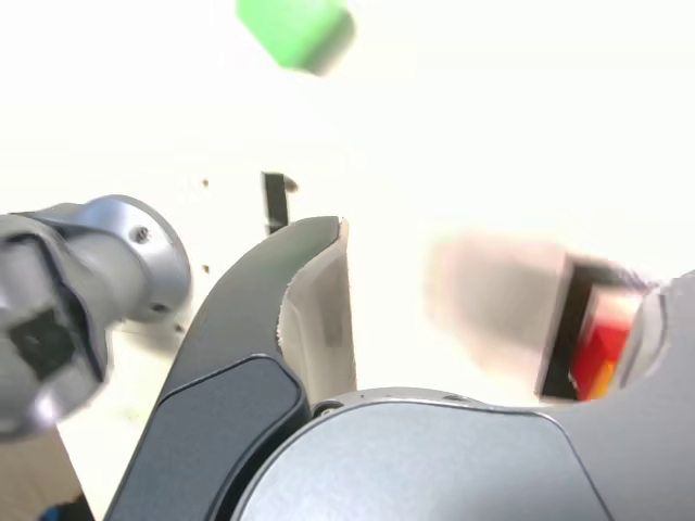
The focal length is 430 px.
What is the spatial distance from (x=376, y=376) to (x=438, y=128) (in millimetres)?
183

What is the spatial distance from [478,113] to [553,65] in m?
0.041

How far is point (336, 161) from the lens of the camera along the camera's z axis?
0.845 ft

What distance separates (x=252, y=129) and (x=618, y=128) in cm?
20.3

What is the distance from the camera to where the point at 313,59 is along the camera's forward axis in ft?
0.770

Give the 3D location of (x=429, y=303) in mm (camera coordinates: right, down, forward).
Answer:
(56, 28, 281)

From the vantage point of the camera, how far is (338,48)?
23.0 cm

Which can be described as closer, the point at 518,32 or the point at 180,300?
the point at 518,32

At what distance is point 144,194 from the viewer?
305mm

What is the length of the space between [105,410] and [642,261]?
1.583 feet

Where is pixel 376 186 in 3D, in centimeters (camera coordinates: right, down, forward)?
(1.9, -4.5, 25.7)

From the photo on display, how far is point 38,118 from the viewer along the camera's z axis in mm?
303

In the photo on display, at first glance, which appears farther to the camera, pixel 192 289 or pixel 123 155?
pixel 192 289

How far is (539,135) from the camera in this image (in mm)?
222

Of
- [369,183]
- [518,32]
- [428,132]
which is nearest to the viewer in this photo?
[518,32]

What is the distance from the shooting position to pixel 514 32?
0.206 meters

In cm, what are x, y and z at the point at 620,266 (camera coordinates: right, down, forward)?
(15.7, 0.3, 23.9)

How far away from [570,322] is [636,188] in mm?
88

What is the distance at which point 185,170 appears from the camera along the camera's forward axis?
28.8 cm

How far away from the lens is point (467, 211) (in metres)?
0.249

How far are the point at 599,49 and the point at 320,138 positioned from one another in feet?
0.488

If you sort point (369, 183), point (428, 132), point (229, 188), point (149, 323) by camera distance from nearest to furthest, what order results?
point (428, 132), point (369, 183), point (229, 188), point (149, 323)

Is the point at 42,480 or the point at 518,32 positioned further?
the point at 42,480
